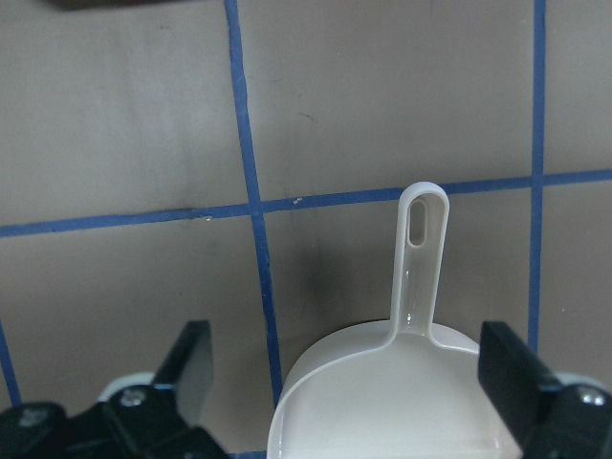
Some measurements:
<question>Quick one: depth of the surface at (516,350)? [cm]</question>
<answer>About 12.2 cm from the camera.</answer>
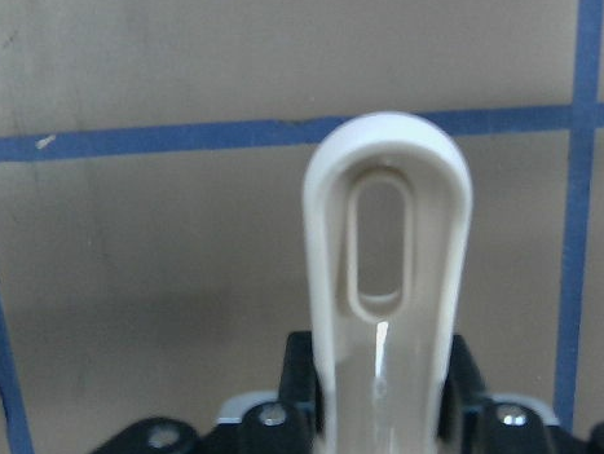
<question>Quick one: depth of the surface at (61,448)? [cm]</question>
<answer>About 25.1 cm from the camera.</answer>
